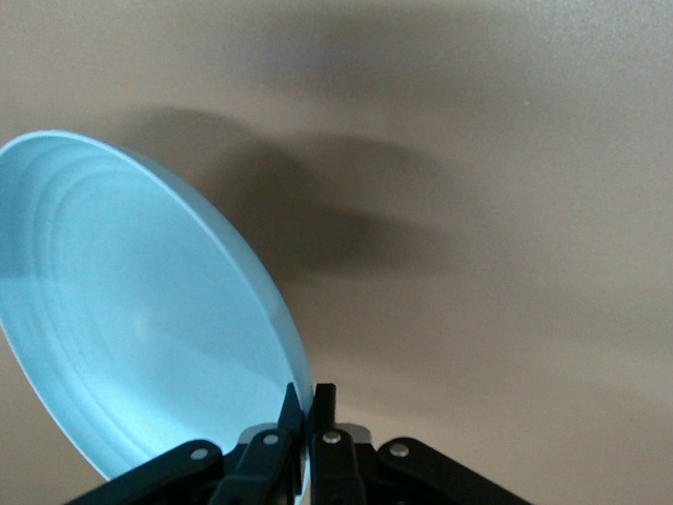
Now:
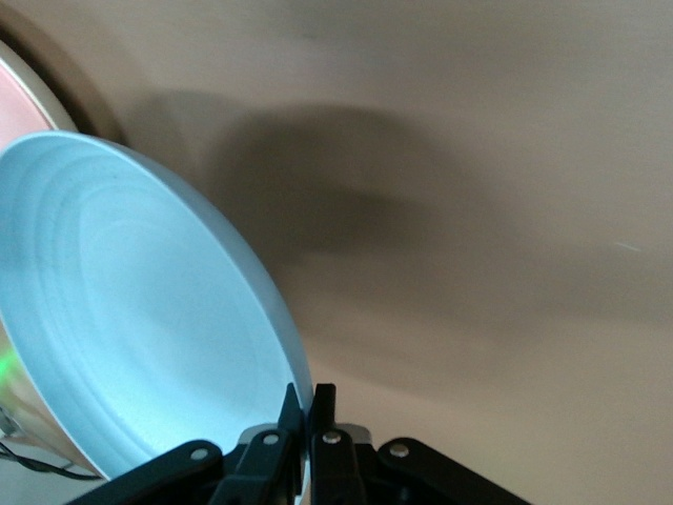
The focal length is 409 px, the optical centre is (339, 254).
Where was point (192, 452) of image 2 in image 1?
on the gripper
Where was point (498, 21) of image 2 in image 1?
out of view
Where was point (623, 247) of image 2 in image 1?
hidden
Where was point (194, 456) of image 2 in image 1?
on the gripper
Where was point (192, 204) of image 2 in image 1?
moved
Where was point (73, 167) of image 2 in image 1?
moved
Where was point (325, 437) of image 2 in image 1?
on the gripper
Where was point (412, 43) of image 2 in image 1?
out of view
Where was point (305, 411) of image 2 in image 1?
on the gripper
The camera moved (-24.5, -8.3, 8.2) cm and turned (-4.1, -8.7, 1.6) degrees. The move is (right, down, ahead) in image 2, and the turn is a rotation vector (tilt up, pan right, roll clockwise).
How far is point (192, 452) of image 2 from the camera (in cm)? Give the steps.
In image 1: it moves with the camera, so can't triangulate
Depth ≈ 10.7 cm
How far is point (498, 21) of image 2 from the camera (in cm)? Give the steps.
In image 1: out of view, so can't triangulate
Depth ≈ 15.7 cm
